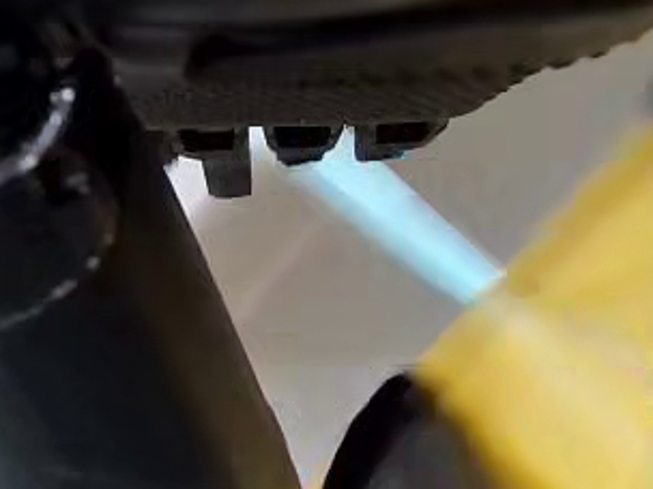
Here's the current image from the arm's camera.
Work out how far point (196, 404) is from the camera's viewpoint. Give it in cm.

7.4

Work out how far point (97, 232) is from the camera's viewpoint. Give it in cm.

6.1

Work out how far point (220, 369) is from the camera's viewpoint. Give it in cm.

7.7

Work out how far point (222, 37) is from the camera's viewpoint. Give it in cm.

6.1

